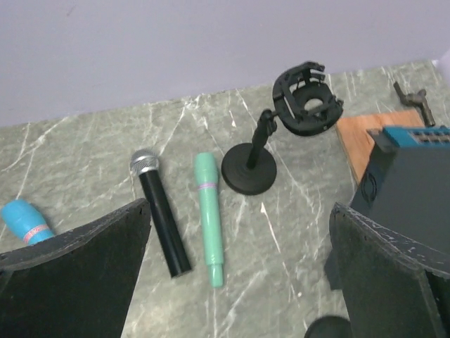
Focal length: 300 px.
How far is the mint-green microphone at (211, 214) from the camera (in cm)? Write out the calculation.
True size: about 23.4 cm
Edges: (204, 152), (220, 286)
Size in pixels = sqrt((220 - 204)^2 + (286 - 152)^2) = 135 px
Distance from the camera = focal length * true size / size in pixels = 300 * 23.4 / 135 = 52.0 cm
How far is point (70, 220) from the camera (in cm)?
51.3
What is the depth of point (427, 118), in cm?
72.7
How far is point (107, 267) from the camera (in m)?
0.104
